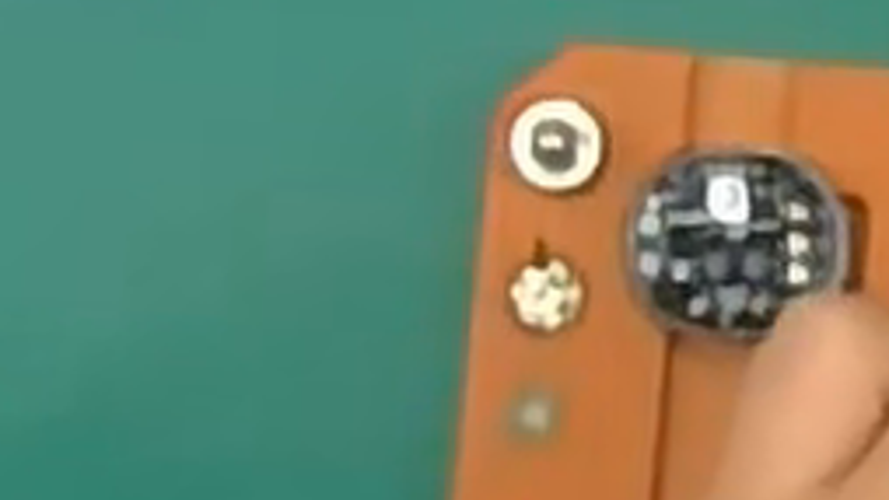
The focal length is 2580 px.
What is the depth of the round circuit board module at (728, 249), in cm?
34.6
